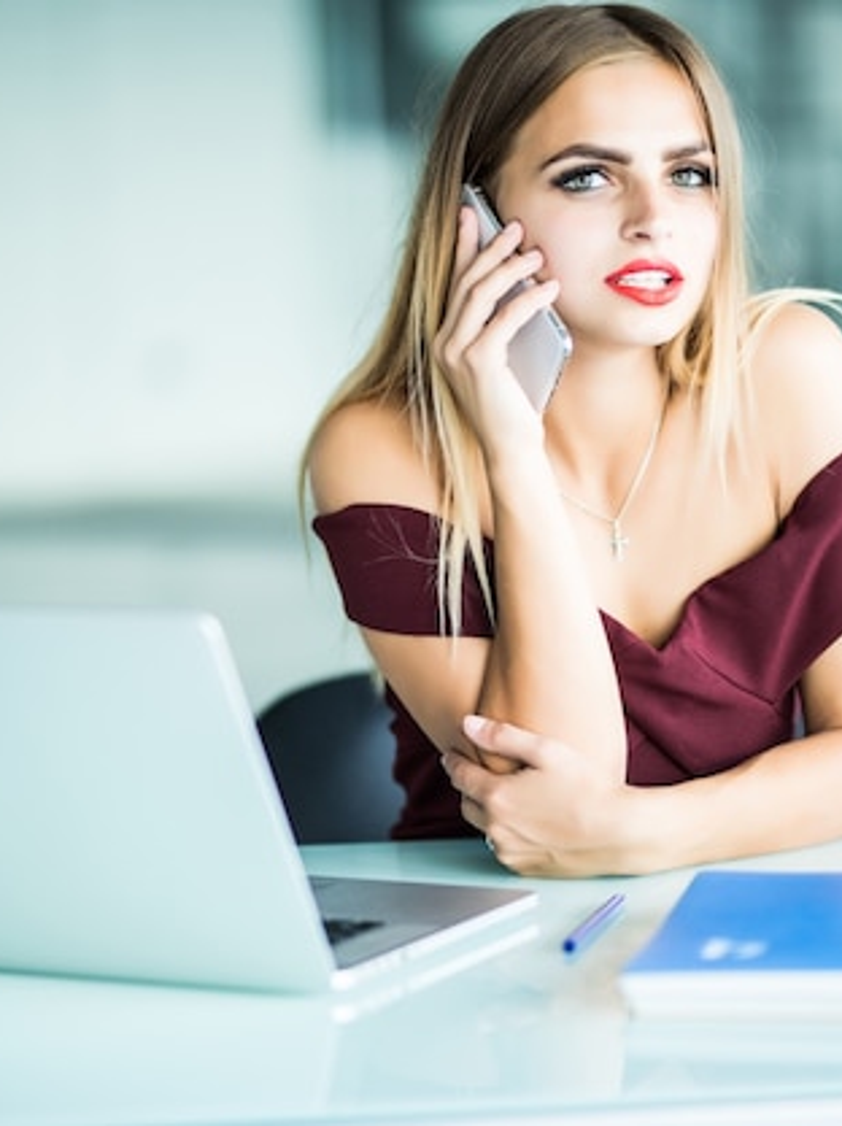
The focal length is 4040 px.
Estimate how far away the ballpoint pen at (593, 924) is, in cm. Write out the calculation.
Edge pixels: (564, 953), (625, 895)
True span across the view: about 5.4 cm
Span in the image = sqrt((625 - 564)^2 + (953 - 895)^2) = 84 px
Distance = focal length * true span / span in the image = 4040 * 5.4 / 84 = 259.7 cm
